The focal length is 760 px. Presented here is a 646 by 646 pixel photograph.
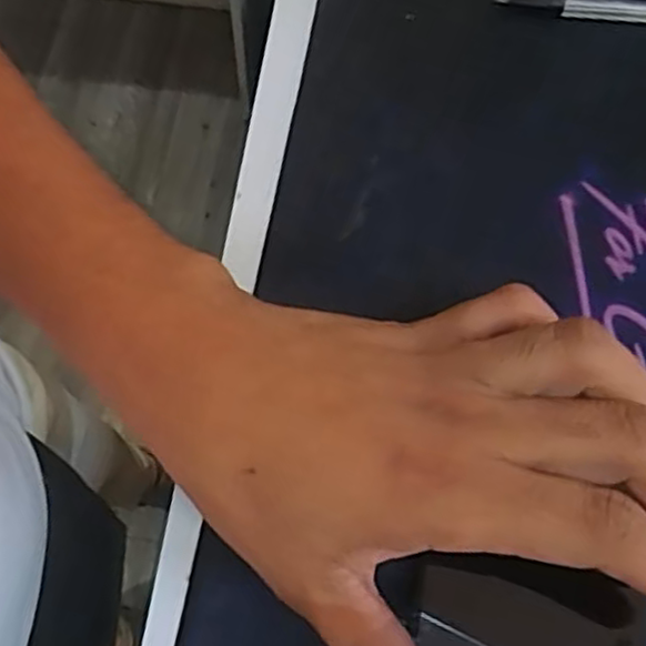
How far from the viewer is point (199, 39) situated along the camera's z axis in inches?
62.47

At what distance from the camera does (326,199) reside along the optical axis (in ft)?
0.986

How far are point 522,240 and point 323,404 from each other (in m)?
0.131

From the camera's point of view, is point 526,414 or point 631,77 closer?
point 526,414

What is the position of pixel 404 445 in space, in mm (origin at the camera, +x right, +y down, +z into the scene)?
(21, 32, 202)

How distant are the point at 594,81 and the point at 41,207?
227 mm

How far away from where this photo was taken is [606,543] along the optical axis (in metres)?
0.194

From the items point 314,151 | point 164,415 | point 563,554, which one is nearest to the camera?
point 563,554

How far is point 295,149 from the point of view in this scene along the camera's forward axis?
0.305 meters

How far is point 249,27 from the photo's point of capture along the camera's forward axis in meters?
1.282

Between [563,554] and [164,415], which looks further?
[164,415]

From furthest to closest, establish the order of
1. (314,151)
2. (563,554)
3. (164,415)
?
(314,151) → (164,415) → (563,554)

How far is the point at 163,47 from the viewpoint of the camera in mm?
1625

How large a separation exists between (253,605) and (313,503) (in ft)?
0.245

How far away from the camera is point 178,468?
0.223m

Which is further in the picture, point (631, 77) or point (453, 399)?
point (631, 77)

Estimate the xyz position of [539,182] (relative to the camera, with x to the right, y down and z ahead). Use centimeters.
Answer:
(8.5, -5.5, 30.8)

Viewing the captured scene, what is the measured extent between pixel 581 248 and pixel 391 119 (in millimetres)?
90

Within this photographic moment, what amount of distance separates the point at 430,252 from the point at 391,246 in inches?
0.59

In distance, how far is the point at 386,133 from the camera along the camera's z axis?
308mm

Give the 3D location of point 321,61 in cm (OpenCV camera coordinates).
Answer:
(-0.1, -10.7, 31.6)

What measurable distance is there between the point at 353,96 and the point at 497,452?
0.554 feet

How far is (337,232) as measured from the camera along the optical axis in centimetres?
29.8
